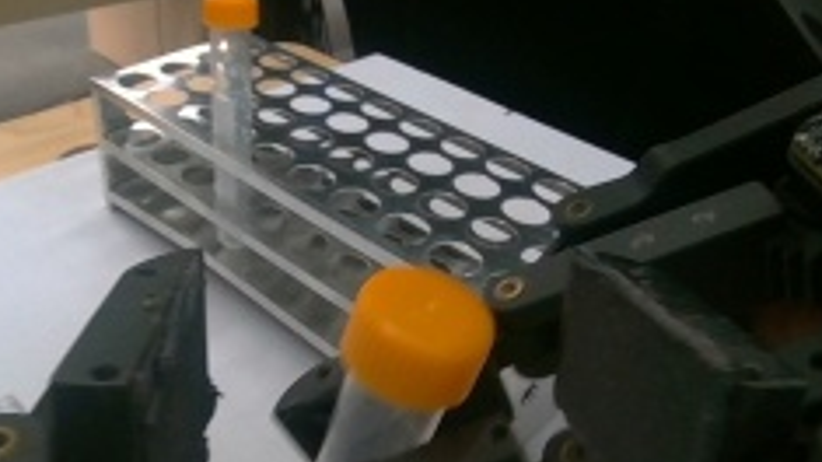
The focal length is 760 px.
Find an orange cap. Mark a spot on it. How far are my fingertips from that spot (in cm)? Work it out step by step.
Where the fingertips would meet: at (374, 310), depth ≈ 11.2 cm
Orange cap: at (417, 334), depth ≈ 10.5 cm
Forward = object depth − fingertip depth = 10.5 − 11.2 = -0.7 cm
Right of the fingertips ≈ 0.5 cm
Down from the fingertips ≈ 0.3 cm
Total distance = √(forward² + right² + down²) = √((-0.7)² + 0.5² + 0.3²) = 0.9 cm
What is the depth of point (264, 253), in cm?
31.5
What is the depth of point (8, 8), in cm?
149.0
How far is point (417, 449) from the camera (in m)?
0.116
